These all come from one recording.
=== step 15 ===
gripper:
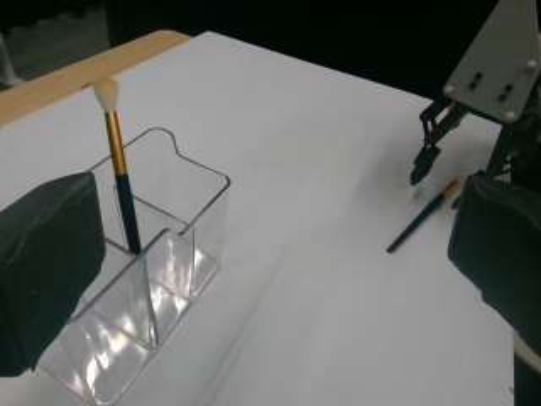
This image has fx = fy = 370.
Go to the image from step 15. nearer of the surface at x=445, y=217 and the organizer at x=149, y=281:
the organizer at x=149, y=281
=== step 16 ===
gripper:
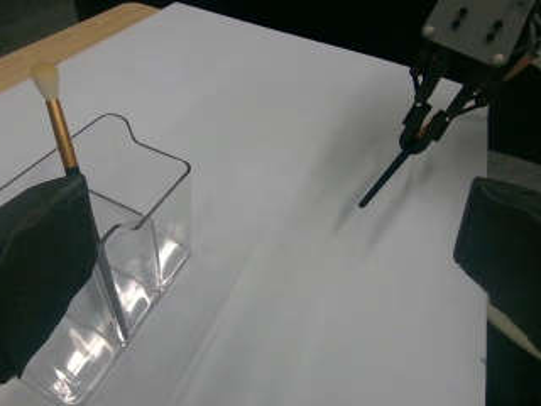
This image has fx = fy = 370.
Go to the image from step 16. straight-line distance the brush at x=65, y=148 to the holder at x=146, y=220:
5.8 centimetres
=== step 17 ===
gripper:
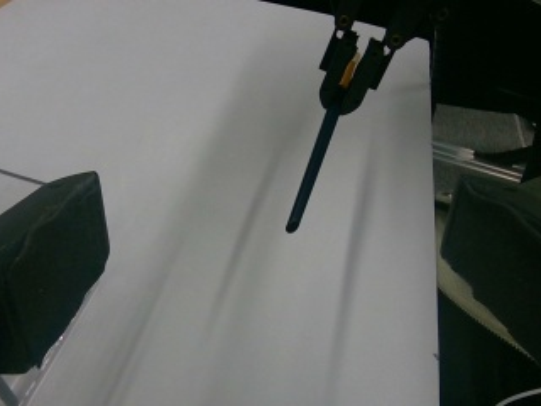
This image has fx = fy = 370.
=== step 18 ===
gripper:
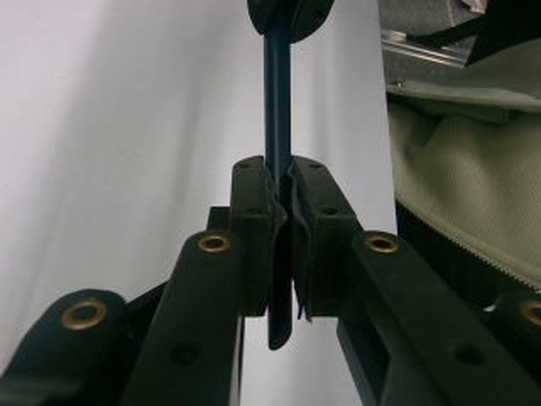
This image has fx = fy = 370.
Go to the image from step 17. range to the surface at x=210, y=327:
21.7 centimetres
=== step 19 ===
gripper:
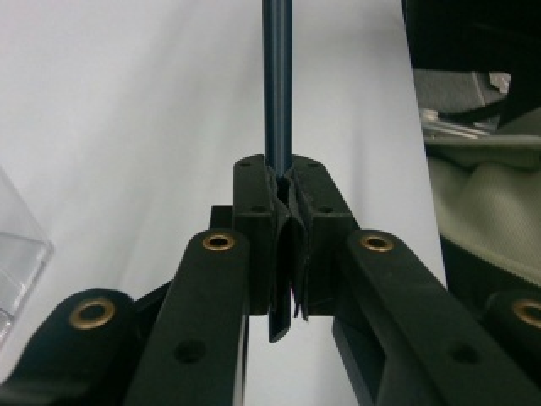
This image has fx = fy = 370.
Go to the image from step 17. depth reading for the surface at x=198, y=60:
39.0 centimetres
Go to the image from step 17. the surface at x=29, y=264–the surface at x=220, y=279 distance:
18.2 centimetres
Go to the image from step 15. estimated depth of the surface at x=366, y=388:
23.2 centimetres
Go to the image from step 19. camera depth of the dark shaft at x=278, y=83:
9.3 centimetres
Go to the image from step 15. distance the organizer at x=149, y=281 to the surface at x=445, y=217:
30.0 centimetres
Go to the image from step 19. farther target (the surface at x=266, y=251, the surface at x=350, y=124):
the surface at x=350, y=124
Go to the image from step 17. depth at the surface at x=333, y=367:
21.2 centimetres
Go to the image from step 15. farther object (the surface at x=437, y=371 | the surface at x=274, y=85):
the surface at x=274, y=85
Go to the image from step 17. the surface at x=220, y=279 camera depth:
23.6 centimetres
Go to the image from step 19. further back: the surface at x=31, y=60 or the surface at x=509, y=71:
the surface at x=509, y=71
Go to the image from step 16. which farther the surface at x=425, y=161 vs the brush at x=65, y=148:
the surface at x=425, y=161
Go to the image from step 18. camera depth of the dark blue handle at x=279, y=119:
10.0 centimetres
